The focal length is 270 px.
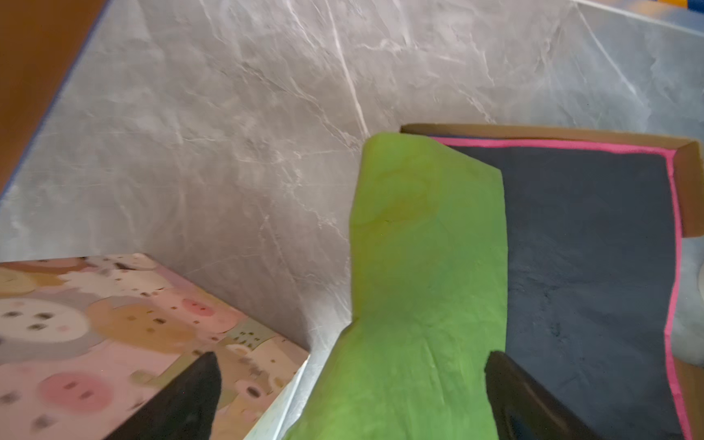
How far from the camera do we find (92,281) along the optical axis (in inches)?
8.17

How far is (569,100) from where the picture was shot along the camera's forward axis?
26.1cm

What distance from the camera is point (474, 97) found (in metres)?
0.273

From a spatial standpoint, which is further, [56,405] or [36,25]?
[36,25]

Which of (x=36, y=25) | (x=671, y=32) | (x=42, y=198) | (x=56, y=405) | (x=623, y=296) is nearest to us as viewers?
(x=56, y=405)

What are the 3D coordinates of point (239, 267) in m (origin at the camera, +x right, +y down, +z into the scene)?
(-0.115, 0.044, 0.281)

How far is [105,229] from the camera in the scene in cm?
30.6

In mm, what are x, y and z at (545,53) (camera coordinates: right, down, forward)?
(194, -156, 269)

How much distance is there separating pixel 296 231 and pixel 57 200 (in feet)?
0.953

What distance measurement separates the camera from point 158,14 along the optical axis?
0.334 meters

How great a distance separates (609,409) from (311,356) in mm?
225

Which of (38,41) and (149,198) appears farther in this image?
(38,41)

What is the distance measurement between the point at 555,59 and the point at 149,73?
451mm

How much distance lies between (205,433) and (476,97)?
1.013 ft

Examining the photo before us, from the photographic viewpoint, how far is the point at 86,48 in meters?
0.342

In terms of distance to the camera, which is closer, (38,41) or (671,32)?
(671,32)

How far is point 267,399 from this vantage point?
18.0cm

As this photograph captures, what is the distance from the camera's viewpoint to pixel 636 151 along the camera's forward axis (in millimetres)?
204

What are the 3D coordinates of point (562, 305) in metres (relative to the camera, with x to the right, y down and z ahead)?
(0.152, 0.057, 0.199)

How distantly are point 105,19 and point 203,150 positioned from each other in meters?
0.228

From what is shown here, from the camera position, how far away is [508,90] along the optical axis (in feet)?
0.885

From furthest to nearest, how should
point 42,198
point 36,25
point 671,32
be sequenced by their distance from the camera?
point 36,25
point 42,198
point 671,32
